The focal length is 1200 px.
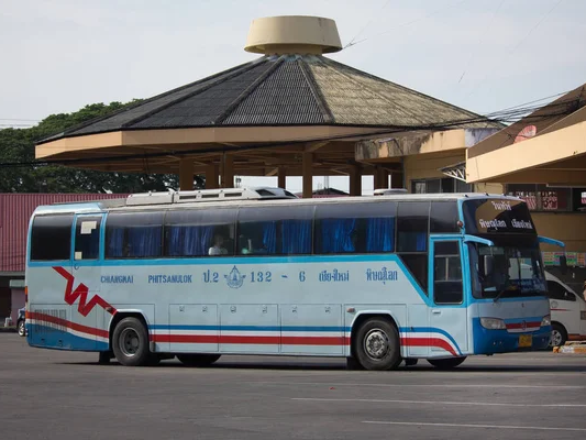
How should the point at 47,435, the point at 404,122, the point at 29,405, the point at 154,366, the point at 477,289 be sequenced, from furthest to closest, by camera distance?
the point at 404,122 → the point at 154,366 → the point at 477,289 → the point at 29,405 → the point at 47,435

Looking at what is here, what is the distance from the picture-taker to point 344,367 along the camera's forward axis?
2359 centimetres

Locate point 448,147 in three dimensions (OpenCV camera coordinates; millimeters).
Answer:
(5013, -2329, 38698)

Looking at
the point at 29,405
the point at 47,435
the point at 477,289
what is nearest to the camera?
the point at 47,435

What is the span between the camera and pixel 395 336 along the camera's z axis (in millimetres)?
21571

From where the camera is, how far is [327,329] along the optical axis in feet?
73.9

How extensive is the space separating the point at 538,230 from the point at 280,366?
16.0 meters

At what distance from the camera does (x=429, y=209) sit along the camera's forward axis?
21.5m

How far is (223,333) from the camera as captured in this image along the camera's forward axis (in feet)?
78.6

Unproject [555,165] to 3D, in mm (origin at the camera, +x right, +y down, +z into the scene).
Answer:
(6900, -1429, 31409)

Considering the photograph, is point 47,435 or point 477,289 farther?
point 477,289

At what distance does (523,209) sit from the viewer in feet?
73.1

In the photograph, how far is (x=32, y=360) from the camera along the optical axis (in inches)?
1074

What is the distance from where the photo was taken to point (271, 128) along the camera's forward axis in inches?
1662

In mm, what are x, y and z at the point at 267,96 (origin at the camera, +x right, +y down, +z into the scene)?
(-960, -4694, 45442)

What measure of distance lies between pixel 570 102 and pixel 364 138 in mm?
7362

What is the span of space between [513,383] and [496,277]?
13.7 ft

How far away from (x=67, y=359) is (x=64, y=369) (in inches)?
188

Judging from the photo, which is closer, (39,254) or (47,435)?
(47,435)

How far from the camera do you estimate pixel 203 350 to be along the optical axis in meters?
24.2

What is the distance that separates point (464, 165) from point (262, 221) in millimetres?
15091

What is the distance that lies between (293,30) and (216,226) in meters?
27.5

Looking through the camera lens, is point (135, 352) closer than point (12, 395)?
No
